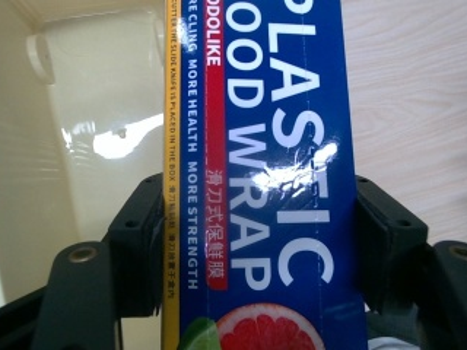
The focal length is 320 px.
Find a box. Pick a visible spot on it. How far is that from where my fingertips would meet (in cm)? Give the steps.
Where the fingertips would meet: pixel (250, 196), depth ~ 11.4 cm
Box: pixel (260, 293), depth ~ 8.0 cm
Ahead = object depth - fingertip depth = 8.0 - 11.4 = -3.4 cm
Right of the fingertips ~ 0.0 cm
Down from the fingertips ~ 2.3 cm
Distance = sqrt(ahead**2 + right**2 + down**2) = sqrt((-3.4)**2 + 0.0**2 + 2.3**2) = 4.1 cm
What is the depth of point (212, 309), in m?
0.079
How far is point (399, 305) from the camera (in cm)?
7.6
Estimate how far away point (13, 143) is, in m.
0.261
